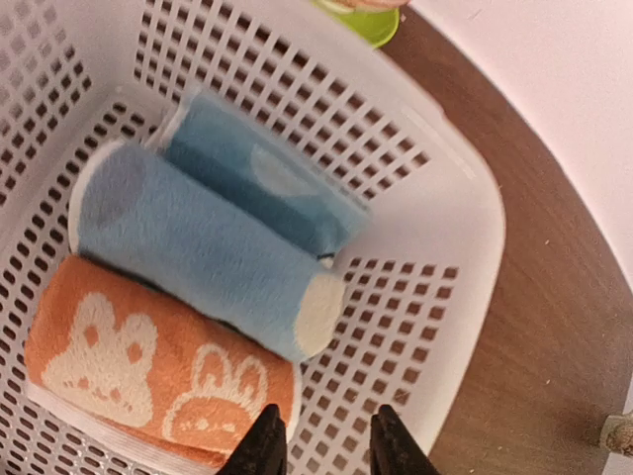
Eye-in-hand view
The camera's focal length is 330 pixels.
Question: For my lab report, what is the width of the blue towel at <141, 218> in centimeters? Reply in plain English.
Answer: About 4.7 centimetres across.

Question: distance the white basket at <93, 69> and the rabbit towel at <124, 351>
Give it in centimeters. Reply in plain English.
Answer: 15.8 centimetres

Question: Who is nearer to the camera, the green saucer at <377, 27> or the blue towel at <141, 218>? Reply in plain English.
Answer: The blue towel is nearer the lens.

